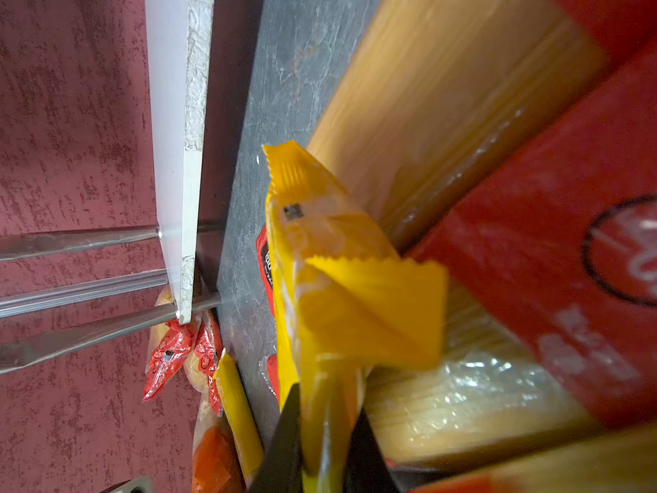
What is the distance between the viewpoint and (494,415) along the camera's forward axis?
90 millimetres

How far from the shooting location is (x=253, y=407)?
38.6 centimetres

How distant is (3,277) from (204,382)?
1.810ft

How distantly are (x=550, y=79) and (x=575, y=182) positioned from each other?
0.024m

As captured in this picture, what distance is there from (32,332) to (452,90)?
1.004m

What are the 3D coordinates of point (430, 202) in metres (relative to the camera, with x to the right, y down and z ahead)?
(0.036, -0.015, 0.099)

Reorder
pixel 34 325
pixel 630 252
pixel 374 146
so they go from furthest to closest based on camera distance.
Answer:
pixel 34 325 → pixel 374 146 → pixel 630 252

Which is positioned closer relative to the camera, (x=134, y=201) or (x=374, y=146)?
(x=374, y=146)

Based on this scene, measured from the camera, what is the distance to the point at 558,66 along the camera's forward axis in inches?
2.57

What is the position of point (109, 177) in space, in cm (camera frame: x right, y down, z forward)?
(-44.1, -13.0, 53.9)

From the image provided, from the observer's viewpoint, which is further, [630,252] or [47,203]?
[47,203]

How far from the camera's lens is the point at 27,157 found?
44.3cm

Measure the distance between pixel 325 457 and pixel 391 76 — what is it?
0.111 metres

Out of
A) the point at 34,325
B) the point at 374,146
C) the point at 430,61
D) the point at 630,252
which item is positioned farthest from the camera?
the point at 34,325

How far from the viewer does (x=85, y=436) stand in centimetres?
61.7

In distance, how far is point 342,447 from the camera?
68 mm

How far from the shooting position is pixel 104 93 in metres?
0.425

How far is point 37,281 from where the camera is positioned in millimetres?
669

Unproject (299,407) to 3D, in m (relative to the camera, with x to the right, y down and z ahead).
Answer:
(-0.009, 0.043, 0.081)

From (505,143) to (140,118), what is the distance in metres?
0.591

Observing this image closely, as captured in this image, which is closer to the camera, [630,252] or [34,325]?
[630,252]

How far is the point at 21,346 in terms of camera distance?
0.327 meters

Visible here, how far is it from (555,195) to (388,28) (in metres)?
0.077
